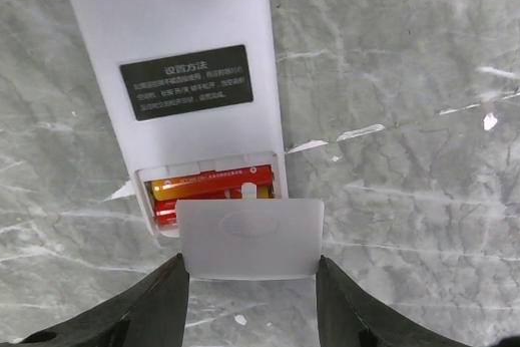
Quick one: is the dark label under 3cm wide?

Yes

